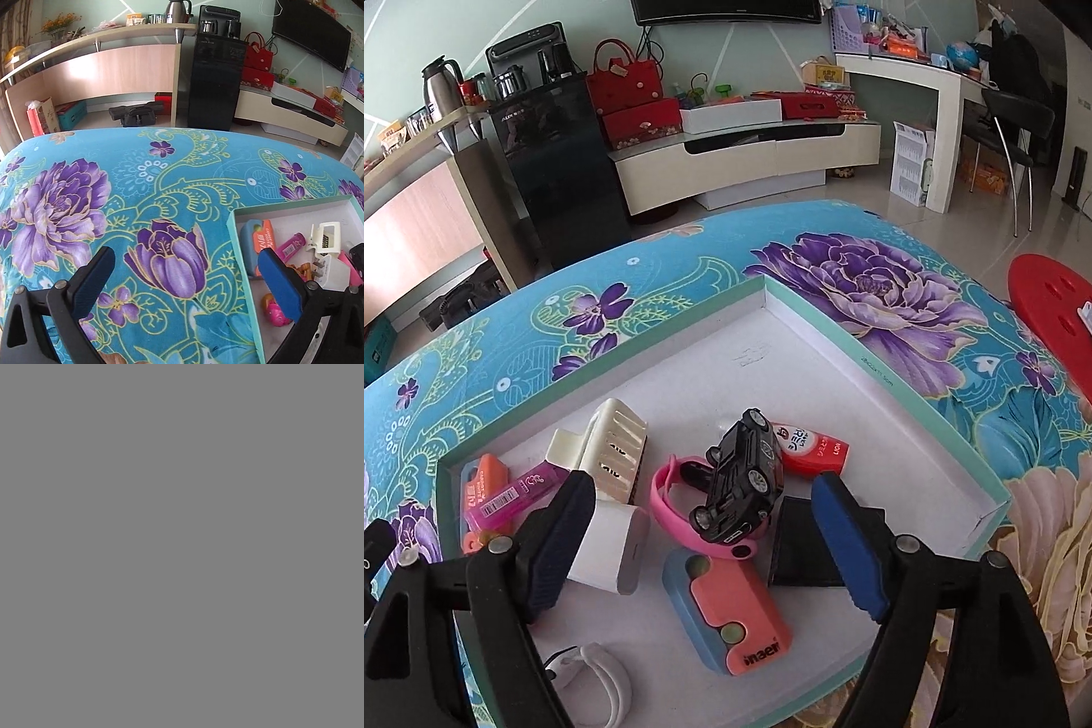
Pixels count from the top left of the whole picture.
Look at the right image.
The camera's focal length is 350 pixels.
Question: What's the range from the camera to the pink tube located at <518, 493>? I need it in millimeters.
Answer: 164 mm

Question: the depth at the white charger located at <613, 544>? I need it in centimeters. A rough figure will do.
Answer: 13 cm

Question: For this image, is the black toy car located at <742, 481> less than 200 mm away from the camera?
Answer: yes

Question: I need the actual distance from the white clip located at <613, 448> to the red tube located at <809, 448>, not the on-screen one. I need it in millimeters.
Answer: 100 mm

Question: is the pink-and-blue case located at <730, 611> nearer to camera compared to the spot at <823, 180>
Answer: yes

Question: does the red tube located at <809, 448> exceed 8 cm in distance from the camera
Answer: yes

